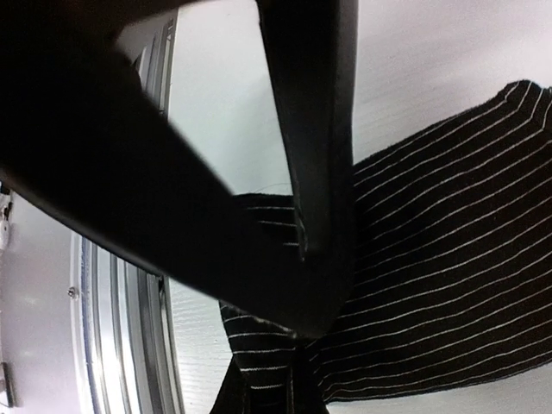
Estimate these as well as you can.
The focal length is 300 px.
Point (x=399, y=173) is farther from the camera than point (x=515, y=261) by 32 millimeters.
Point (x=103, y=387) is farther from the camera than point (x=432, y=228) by 66 millimeters.
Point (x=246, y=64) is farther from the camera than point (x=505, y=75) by 85 millimeters.
